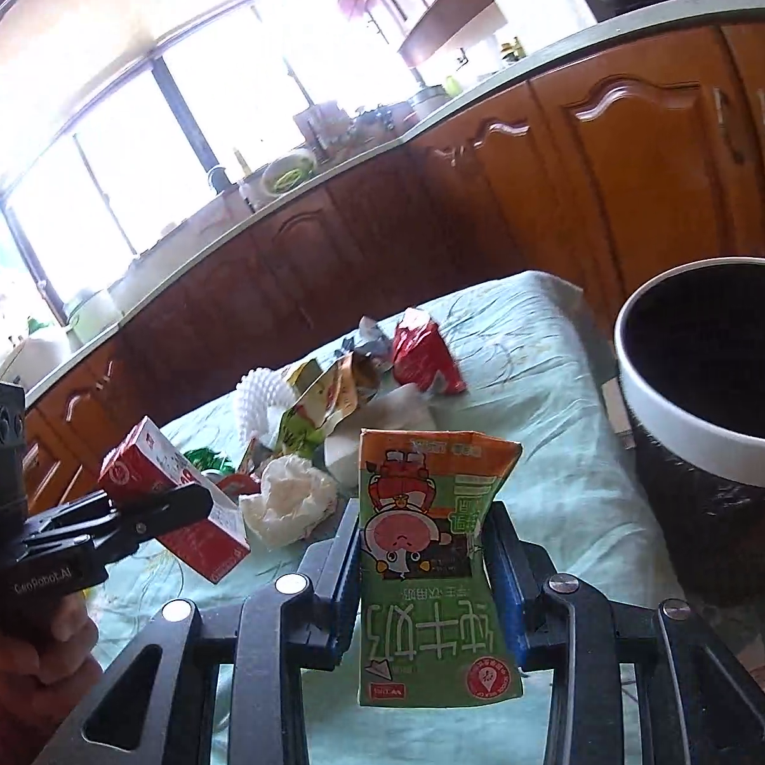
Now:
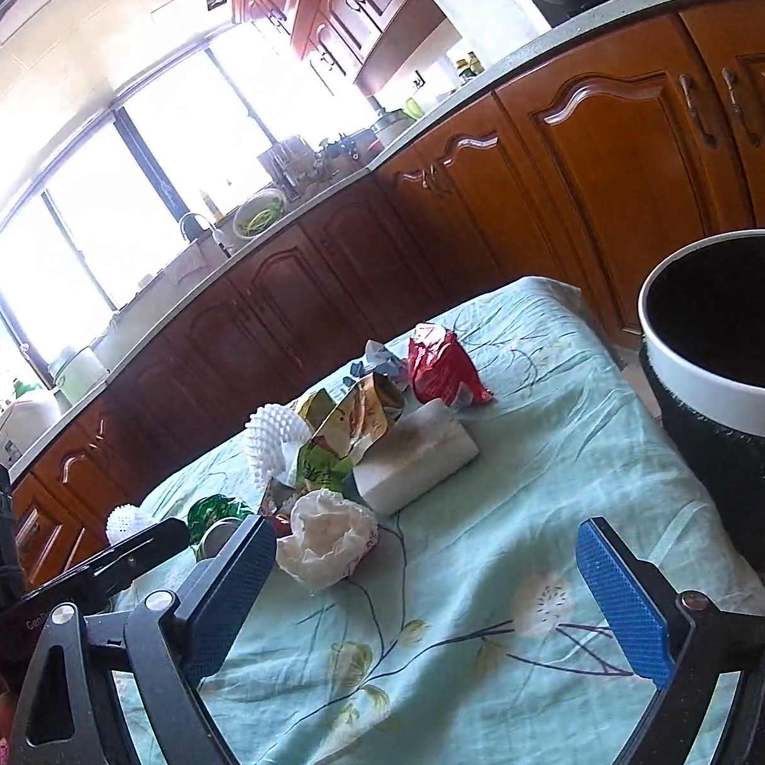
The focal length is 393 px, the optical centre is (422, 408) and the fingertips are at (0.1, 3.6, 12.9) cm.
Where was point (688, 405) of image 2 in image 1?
[645, 428]
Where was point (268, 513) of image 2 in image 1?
[246, 471]
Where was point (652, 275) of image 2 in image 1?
[641, 289]
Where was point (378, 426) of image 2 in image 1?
[349, 404]
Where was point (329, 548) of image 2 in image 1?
[289, 511]
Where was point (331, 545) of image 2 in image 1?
[290, 508]
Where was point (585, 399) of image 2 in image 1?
[549, 404]
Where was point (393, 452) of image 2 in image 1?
[361, 430]
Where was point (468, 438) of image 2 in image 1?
[433, 426]
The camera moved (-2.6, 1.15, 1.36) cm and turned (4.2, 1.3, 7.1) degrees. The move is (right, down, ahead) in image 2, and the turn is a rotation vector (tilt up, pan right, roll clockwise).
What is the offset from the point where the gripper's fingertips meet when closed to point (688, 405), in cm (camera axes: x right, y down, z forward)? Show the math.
Match in image 1: (645, 428)
Lens distortion: too large to triangulate
Depth by eye ≈ 17.8 cm
Right of the camera ≈ 14.5 cm
Down from the camera ≈ -0.1 cm
From the fingertips = (right, down, depth) − fingertips = (14.5, -0.1, 17.8) − (0.1, 3.6, 12.9) = (14.4, -3.7, 4.9) cm
Between the fingers? no
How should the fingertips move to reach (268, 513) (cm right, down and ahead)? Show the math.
Match in image 1: (246, 471)
Lens distortion: too large to triangulate
Depth by eye ≈ 28.5 cm
Right of the camera ≈ -12.1 cm
Down from the camera ≈ 8.3 cm
From the fingertips = (right, down, depth) − fingertips = (-12.1, 8.3, 28.5) − (0.1, 3.6, 12.9) = (-12.2, 4.7, 15.6) cm
Between the fingers? no
